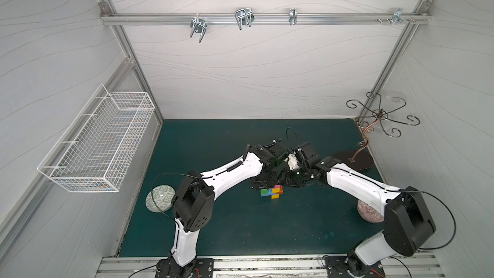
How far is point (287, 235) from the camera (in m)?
0.83
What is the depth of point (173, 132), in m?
1.20
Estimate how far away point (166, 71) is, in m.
1.02
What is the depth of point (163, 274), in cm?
73.7
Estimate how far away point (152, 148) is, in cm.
115.2
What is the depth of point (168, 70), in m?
1.01
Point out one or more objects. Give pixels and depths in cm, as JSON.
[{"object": "aluminium base rail", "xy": [403, 268], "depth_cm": 68.9}, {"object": "white wire basket", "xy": [96, 153], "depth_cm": 69.5}, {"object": "metal ornament stand dark base", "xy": [354, 159], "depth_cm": 102.9}]
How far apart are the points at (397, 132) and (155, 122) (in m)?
1.19
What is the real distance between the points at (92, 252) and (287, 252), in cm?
68.9
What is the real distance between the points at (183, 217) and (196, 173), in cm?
11.0
